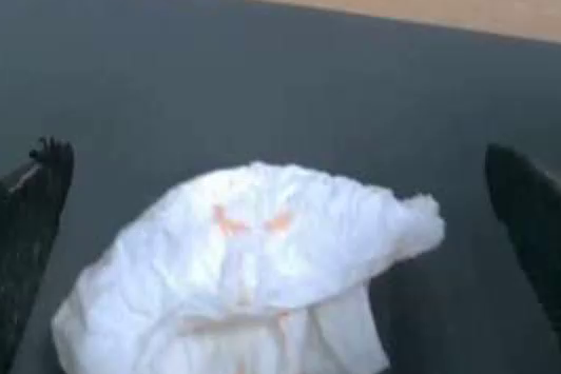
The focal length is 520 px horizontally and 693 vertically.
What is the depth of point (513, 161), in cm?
11.7
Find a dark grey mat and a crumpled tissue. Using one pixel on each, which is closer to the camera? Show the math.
Dark grey mat: at (180, 65), depth ≈ 19.0 cm
Crumpled tissue: at (245, 307), depth ≈ 10.3 cm
Comparison: 10.3 < 19.0
Closer to the camera: crumpled tissue
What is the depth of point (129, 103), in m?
0.175
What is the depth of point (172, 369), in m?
0.098
